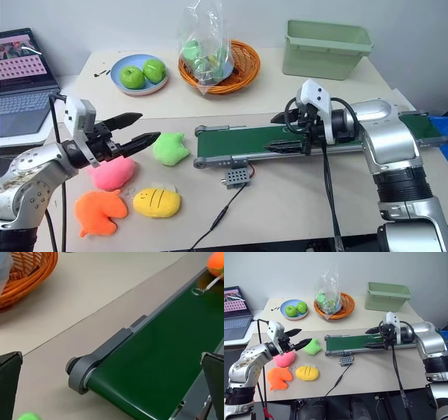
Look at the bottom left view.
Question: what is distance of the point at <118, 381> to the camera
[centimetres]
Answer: about 25 centimetres

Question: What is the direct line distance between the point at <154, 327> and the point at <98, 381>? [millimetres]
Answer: about 107 millimetres

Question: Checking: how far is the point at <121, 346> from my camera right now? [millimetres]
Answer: about 286 millimetres

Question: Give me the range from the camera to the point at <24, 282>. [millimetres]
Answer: about 371 millimetres

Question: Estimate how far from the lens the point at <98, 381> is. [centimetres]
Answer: about 25 centimetres

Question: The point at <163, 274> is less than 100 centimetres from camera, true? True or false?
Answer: true

